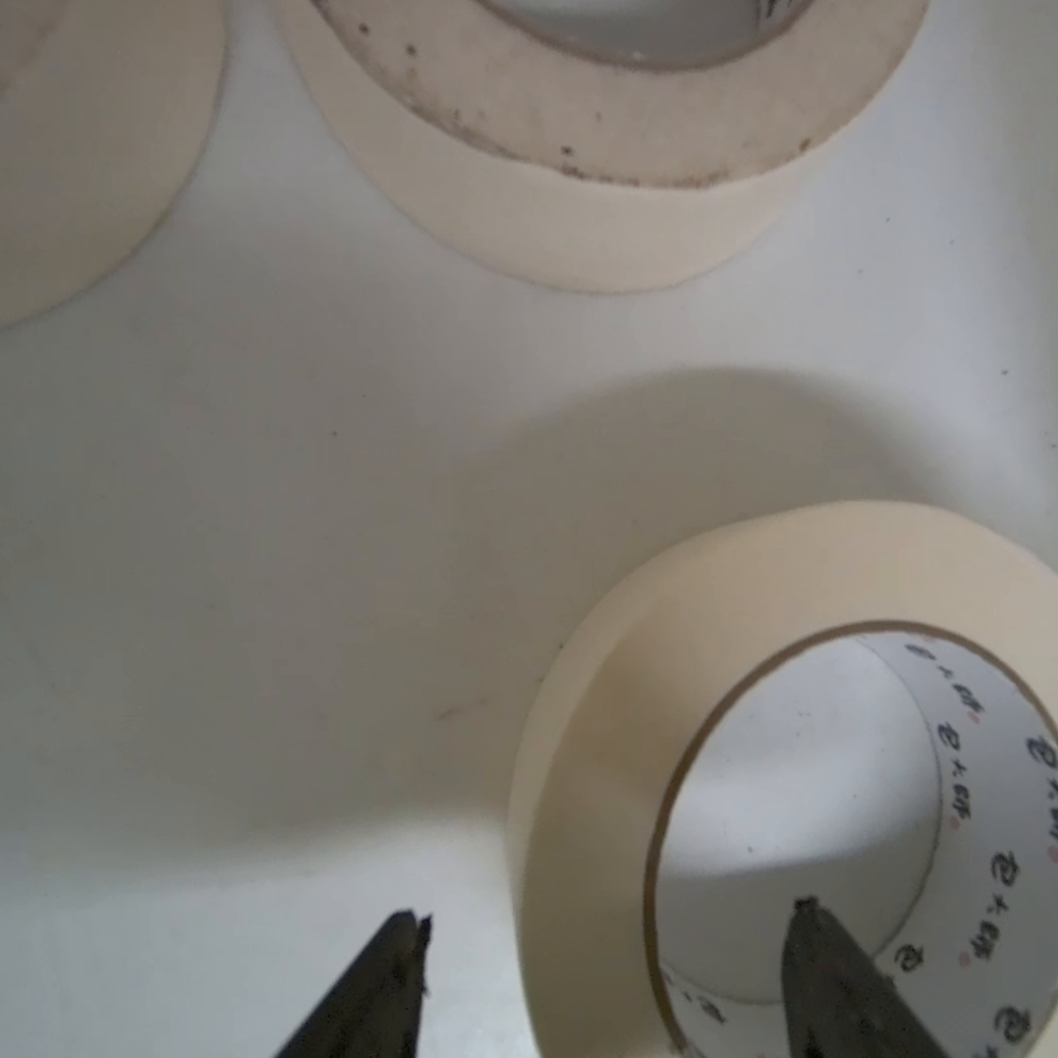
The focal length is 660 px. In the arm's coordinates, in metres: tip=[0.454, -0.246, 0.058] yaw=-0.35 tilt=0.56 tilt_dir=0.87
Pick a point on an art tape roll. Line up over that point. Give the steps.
Art tape roll: pixel (1022, 953)
Where the gripper would land: (615, 941)
Offset right in the image ≈ 0.079 m
Offset up in the image ≈ -0.014 m
Image right, in the arm's axes = (cos(yaw), sin(yaw)) = (cos(-0.35), sin(-0.35)) = (0.939, -0.343)
Image up, in the arm's axes = (-sin(yaw), cos(yaw)) = (0.343, 0.939)
Move = offset right · image right + offset up · image up = 0.079 · (0.939, -0.343) + (-0.014) · (0.343, 0.939) = (0.069, -0.040) m
Target = tip + move = (0.454, -0.246) + (0.069, -0.040) = (0.523, -0.286) m
Distance to move = √(0.069² + (-0.040)²) = 0.080 m
Already lined up (within 0.02 m)? 0.080 ≥ 0.02, so no
